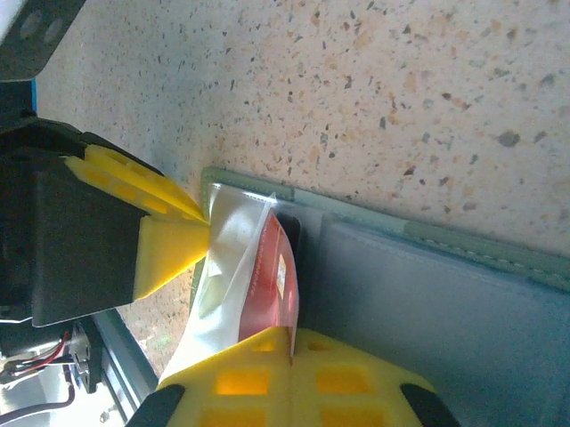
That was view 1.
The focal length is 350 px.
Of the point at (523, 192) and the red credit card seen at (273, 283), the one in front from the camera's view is the point at (523, 192).
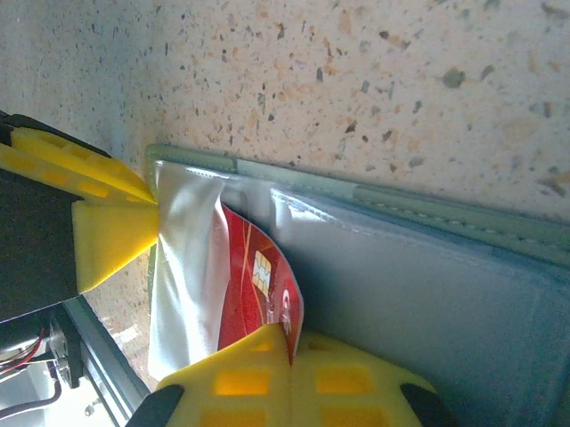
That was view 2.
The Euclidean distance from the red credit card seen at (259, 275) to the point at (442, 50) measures 69 mm.
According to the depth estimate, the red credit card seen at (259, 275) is 99 mm from the camera.
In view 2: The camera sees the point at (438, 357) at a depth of 71 mm.
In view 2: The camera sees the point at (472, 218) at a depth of 63 mm.
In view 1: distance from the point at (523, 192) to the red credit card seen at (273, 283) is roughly 79 mm
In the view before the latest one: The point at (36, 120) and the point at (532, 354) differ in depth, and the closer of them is the point at (532, 354).
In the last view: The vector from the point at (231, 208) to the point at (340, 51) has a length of 55 mm.
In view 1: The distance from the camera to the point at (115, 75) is 240 mm.
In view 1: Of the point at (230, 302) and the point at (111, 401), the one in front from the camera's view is the point at (230, 302).
